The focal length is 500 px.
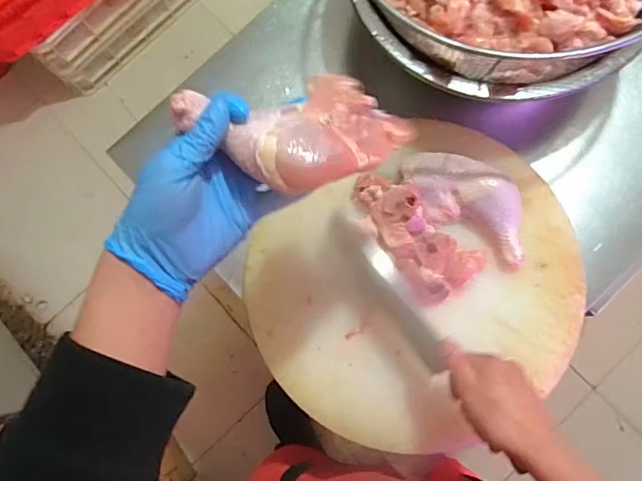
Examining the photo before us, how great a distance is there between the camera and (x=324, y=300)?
0.630m

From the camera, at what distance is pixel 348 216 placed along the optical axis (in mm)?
633

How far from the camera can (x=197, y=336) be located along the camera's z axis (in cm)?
138.8

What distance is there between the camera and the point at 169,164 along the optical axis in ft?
1.108

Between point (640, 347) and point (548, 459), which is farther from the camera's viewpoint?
point (640, 347)

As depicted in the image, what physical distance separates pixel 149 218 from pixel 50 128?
1.437 meters

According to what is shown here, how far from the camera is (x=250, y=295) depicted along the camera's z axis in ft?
2.039

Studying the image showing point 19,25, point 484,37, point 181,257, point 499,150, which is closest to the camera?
point 181,257

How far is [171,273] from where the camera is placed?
1.162 ft

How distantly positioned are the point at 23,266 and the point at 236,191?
148.4 cm

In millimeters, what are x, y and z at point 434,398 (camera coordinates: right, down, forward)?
(132, 183, 585)

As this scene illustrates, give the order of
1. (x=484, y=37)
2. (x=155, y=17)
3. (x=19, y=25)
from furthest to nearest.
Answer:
(x=155, y=17), (x=19, y=25), (x=484, y=37)

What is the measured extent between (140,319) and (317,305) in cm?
30.3

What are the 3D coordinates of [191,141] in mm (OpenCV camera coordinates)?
(-88, -67, 341)

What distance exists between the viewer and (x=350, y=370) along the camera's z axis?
612 mm

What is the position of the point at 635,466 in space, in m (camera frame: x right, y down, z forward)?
(0.817, 0.588, 1.312)

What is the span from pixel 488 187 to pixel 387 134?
0.835 feet

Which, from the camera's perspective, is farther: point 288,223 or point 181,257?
point 288,223

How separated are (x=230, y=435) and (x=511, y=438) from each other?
1103 mm

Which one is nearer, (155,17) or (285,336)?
(285,336)

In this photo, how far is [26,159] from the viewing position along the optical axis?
5.040ft

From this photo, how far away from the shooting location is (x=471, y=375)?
48.0 cm

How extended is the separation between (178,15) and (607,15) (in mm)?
1374
